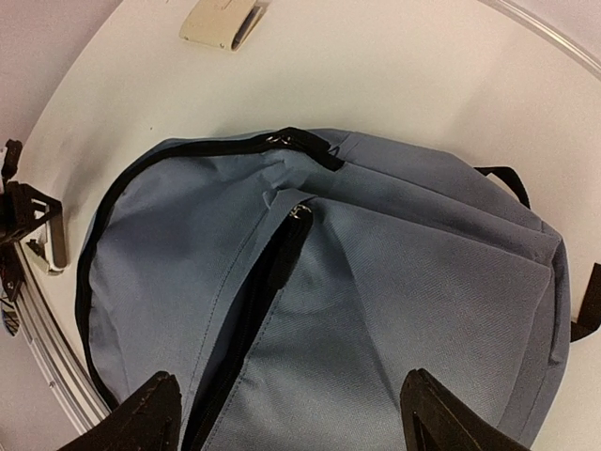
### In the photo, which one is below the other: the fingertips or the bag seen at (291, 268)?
The fingertips

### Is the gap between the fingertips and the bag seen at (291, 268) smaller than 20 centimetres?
Yep

